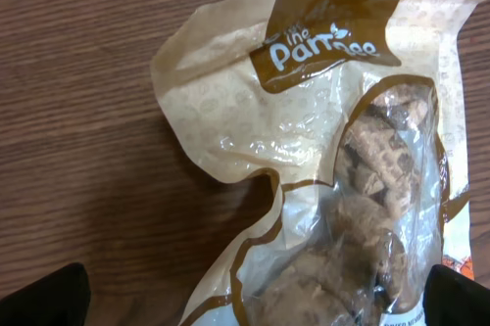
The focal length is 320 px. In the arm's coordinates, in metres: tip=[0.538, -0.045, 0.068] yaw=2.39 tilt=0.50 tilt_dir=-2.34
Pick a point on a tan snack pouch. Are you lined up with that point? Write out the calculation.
Tan snack pouch: at (368, 190)
Going straight down, the gripper lands at: (248, 259)
Gap right in the image ~ 0.052 m
Gap up in the image ~ 0.027 m
Image right, in the arm's axes = (cos(yaw), sin(yaw)) = (cos(2.39), sin(2.39)) = (-0.731, 0.683)
Image up, in the arm's axes = (-sin(yaw), cos(yaw)) = (-0.683, -0.731)
Move = gap right * image right + gap up * image up = 0.052 * (-0.731, 0.683) + 0.027 * (-0.683, -0.731) = (-0.056, 0.016) m
New position = tip + move = (0.538, -0.045) + (-0.056, 0.016) = (0.482, -0.029) m
Distance to move = sqrt((-0.056)**2 + 0.016**2) = 0.058 m
Lined up (within 0.02 m)? 0.058 >= 0.02, so no
